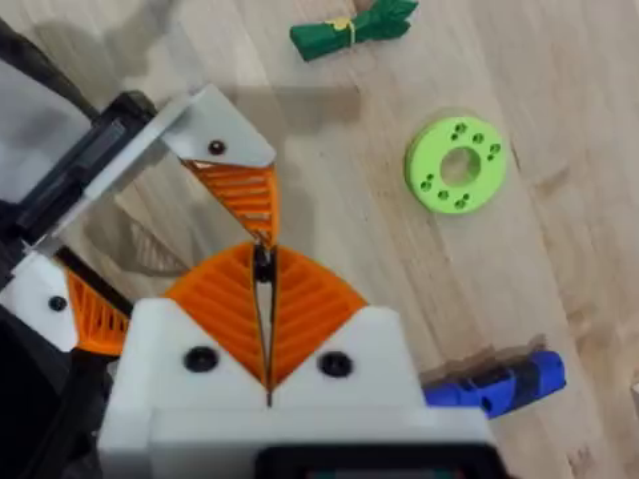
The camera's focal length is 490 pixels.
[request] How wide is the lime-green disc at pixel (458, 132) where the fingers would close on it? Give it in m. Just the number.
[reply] 0.089
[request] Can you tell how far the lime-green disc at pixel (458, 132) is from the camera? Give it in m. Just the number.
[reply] 0.430
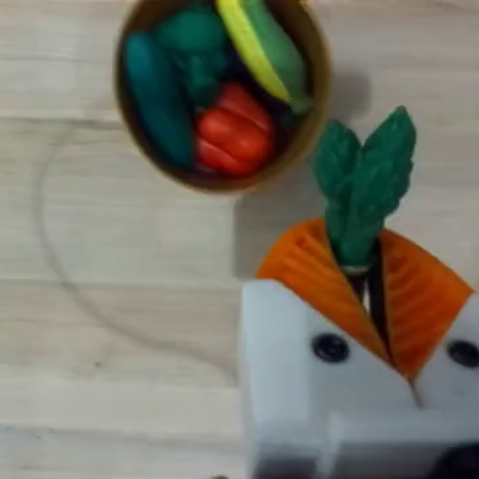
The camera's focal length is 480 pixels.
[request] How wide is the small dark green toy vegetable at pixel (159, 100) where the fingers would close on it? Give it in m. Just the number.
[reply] 0.031
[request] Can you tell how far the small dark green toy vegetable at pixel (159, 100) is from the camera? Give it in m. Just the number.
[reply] 0.331
